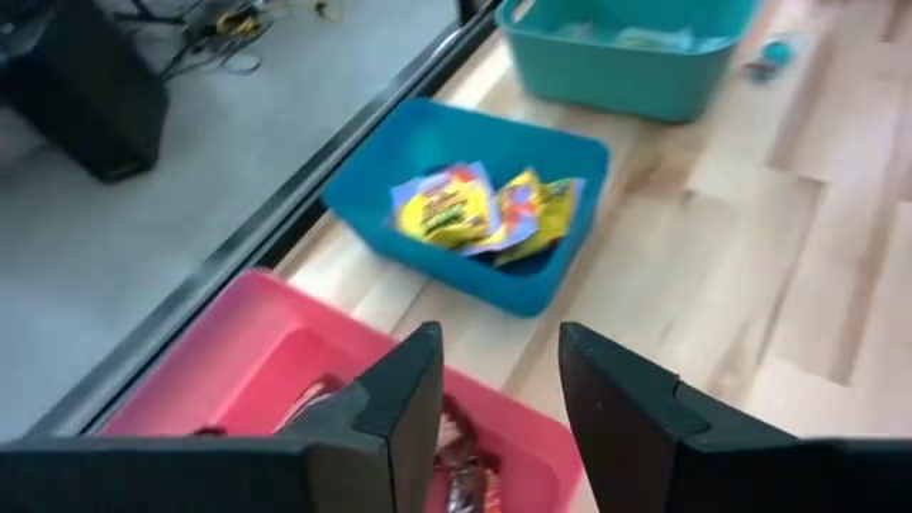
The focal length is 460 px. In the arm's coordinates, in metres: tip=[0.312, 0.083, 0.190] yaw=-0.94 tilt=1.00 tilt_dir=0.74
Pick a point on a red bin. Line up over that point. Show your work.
Red bin: pixel (271, 355)
Going straight down, the gripper lands at: (538, 496)
Error right in the picture ≈ -0.192 m
Error up in the picture ≈ 0.105 m
Picture right, in the arm's axes = (cos(yaw), sin(yaw)) = (cos(-0.94), sin(-0.94)) = (0.590, -0.808)
Picture up, in the arm's axes = (-sin(yaw), cos(yaw)) = (0.808, 0.590)
Move = error right × picture right + error up × picture up = -0.192 × (0.590, -0.808) + 0.105 × (0.808, 0.590) = (-0.028, 0.217) m
Target = tip + move = (0.312, 0.083) + (-0.028, 0.217) = (0.284, 0.300) m
Distance to move = √((-0.028)² + 0.217²) = 0.219 m
Lined up to begin with (within 0.02 m)? 0.219 ≥ 0.02, so no
